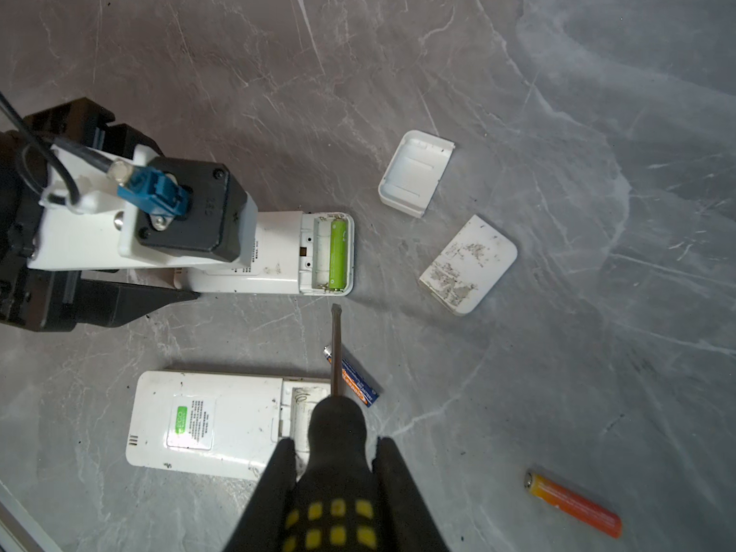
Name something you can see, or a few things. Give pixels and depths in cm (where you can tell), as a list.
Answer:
- remote (269,269): 21.2 cm
- table (584,139): 23.6 cm
- screwdriver (337,414)

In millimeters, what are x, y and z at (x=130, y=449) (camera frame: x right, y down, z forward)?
(-152, 104, 194)

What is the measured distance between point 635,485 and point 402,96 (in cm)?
27.0

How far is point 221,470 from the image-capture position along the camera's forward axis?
188 millimetres

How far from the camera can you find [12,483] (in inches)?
8.34

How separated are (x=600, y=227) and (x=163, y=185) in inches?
9.63

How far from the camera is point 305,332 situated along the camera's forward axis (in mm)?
220

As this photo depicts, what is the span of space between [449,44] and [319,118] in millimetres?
117

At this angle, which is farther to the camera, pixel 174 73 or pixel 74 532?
pixel 174 73

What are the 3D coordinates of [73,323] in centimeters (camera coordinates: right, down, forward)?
(-13.8, 2.1, 13.8)

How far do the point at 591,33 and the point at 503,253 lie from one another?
17.9 cm

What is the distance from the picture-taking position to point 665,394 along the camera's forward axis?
0.197m

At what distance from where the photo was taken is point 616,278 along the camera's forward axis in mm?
213

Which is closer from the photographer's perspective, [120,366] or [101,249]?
[101,249]

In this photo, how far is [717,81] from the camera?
23.8 centimetres

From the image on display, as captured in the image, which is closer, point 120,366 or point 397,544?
point 397,544

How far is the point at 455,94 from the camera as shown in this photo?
252 mm

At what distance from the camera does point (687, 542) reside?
18.2 cm
